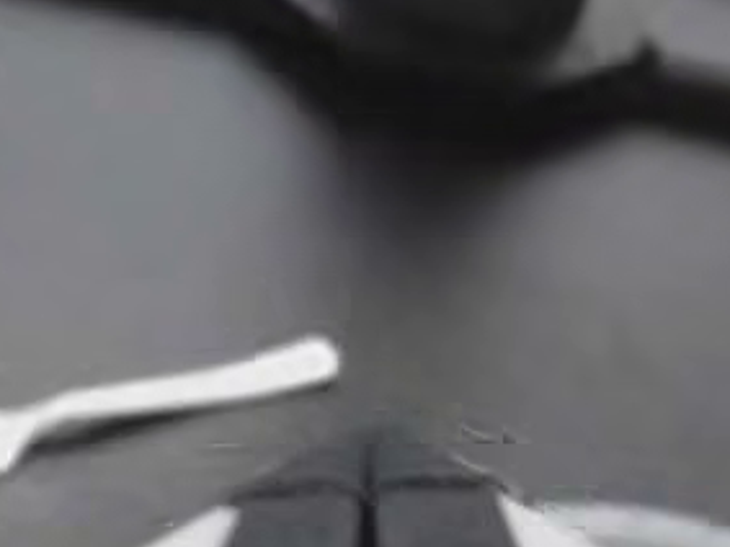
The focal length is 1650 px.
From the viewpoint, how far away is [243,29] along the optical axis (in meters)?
0.760

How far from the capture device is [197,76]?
2.382 feet

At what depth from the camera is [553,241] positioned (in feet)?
2.230

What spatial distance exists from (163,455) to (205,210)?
0.135 metres

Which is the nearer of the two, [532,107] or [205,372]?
[205,372]

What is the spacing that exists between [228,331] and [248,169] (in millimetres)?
100

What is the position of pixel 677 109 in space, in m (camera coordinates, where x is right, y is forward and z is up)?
(0.145, 0.768, 0.076)

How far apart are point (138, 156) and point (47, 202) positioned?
48 millimetres

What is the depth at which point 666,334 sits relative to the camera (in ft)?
2.119

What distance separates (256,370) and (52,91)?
0.180 m

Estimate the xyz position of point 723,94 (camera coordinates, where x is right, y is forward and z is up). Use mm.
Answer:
(166, 767, 83)

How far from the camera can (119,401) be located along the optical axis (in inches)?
22.26

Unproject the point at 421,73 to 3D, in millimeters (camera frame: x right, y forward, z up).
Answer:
(25, 724, 87)

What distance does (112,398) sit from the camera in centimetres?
56.6

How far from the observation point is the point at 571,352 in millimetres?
629

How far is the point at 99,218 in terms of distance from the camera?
0.643 meters

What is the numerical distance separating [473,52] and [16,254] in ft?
0.749

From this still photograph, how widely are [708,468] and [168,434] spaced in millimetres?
195

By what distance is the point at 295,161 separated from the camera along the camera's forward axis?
0.692m

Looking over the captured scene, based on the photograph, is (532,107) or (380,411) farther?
(532,107)

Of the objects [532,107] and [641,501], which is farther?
[532,107]
